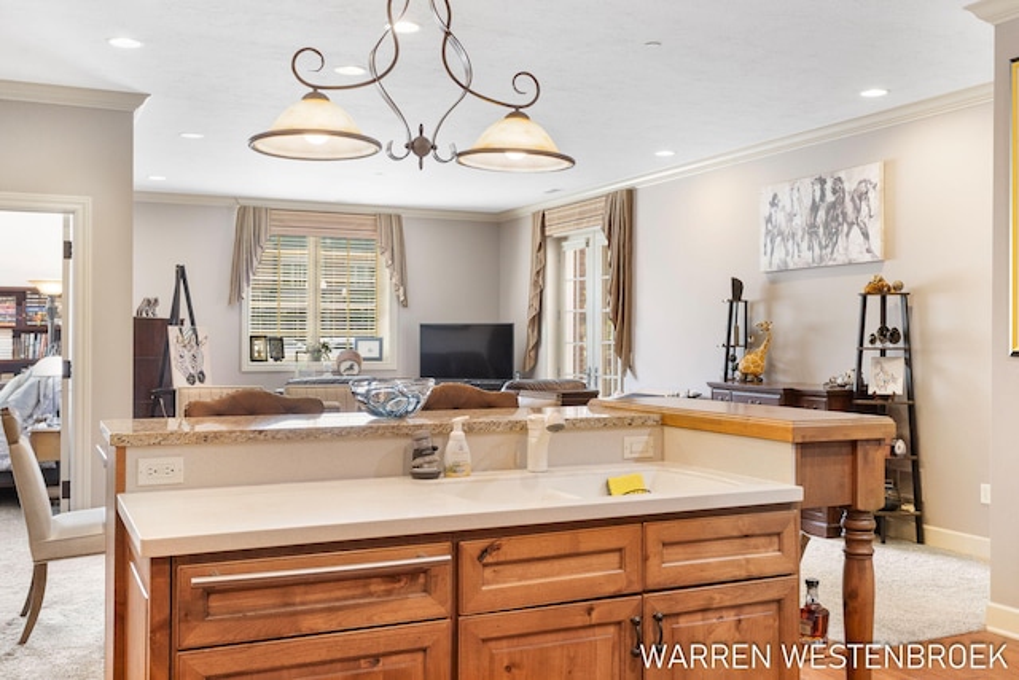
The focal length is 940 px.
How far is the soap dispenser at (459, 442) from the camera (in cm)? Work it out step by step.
Edges: (458, 416), (458, 477)
Real size ≈ 17.3 cm
Apparent size = 477 − 416 = 61 px
Distance from the camera = focal length × real size ÷ apparent size = 940 × 17.3 ÷ 61 = 266.6 cm
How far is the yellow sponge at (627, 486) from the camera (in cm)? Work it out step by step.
Edges: (606, 486), (645, 482)
Real size ≈ 11.7 cm
Apparent size = √((645 − 606)² + (486 − 482)²) = 39 px
Distance from the camera = focal length × real size ÷ apparent size = 940 × 11.7 ÷ 39 = 282.0 cm
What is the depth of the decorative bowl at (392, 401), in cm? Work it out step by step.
Edges: (350, 388), (434, 386)
Real size ≈ 25.0 cm
Apparent size = √((434 − 350)² + (388 − 386)²) = 84 px
Distance from the camera = focal length × real size ÷ apparent size = 940 × 25.0 ÷ 84 = 279.8 cm
